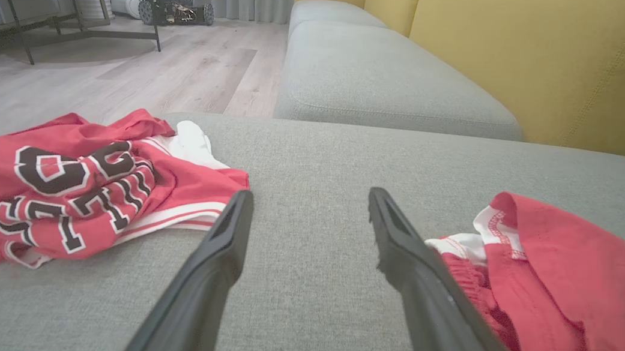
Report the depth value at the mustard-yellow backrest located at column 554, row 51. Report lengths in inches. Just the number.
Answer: 25.2
